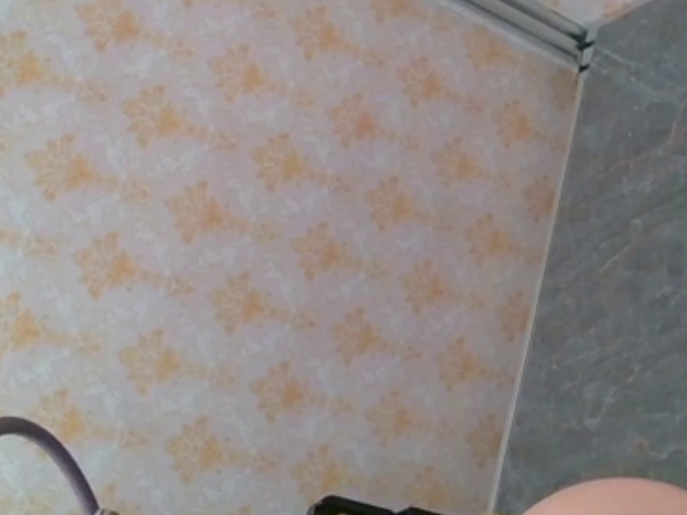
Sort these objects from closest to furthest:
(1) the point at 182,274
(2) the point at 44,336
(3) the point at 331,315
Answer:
(2) the point at 44,336 < (1) the point at 182,274 < (3) the point at 331,315

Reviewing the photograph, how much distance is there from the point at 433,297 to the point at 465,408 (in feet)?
0.421

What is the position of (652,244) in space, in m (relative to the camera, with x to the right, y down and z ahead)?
(0.266, -0.011, 0.614)

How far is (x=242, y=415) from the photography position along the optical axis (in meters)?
0.717

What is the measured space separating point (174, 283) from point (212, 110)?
171 millimetres

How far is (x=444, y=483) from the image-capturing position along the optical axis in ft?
2.582

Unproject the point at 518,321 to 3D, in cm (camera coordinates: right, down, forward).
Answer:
(20.1, 7.4, 83.2)

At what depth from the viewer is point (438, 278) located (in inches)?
31.53

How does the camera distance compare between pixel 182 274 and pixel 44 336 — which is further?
pixel 182 274

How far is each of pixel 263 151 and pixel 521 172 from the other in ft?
0.999

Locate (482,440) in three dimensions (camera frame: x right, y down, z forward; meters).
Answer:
(0.155, 0.204, 0.806)

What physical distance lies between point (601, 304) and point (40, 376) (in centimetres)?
49.8

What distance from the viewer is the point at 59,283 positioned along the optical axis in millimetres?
670

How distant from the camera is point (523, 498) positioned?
677 millimetres

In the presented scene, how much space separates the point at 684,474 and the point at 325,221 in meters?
0.412

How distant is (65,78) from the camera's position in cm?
68.4

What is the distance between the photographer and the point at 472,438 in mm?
803

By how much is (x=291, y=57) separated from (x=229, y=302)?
0.837ft

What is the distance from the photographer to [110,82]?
0.697m

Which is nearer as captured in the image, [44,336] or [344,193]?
[44,336]

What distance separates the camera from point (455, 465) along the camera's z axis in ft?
2.602

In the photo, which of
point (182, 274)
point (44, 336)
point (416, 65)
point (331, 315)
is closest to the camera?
point (44, 336)

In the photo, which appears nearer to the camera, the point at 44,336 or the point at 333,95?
the point at 44,336
